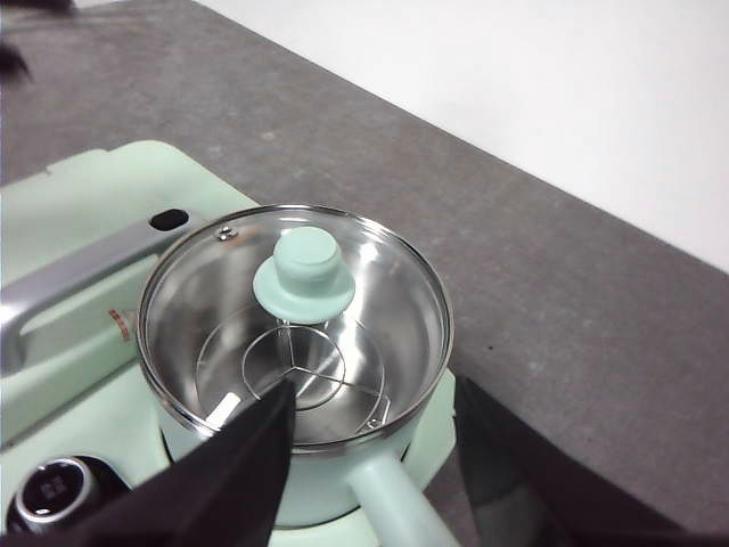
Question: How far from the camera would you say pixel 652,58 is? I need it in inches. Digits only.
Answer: 20.8

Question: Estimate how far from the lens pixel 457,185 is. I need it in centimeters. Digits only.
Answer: 62.3

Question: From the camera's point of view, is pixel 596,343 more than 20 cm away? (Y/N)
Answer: Y

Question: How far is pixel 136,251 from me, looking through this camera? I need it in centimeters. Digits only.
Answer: 29.7

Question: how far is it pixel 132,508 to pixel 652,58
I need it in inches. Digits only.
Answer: 24.0

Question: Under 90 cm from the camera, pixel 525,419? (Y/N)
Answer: Y

